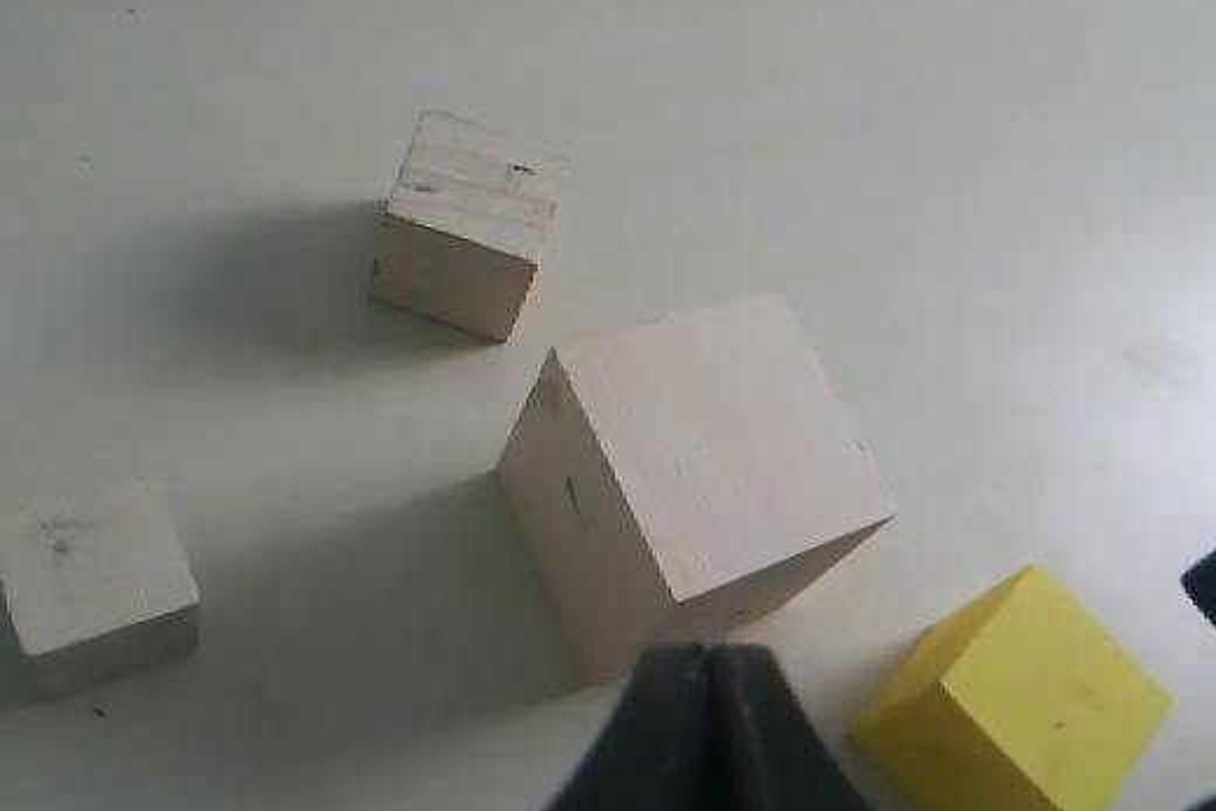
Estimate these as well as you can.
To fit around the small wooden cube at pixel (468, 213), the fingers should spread 0.048 m.
